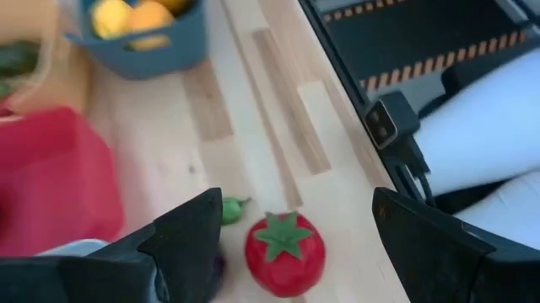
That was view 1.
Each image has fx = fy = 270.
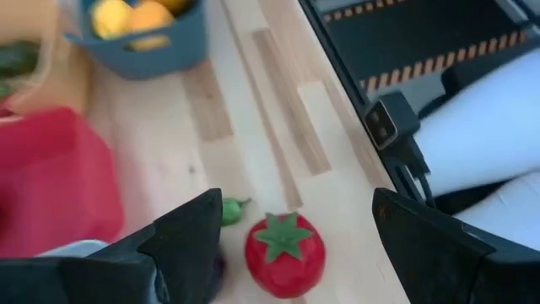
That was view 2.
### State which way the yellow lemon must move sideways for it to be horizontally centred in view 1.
right

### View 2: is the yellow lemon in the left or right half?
left

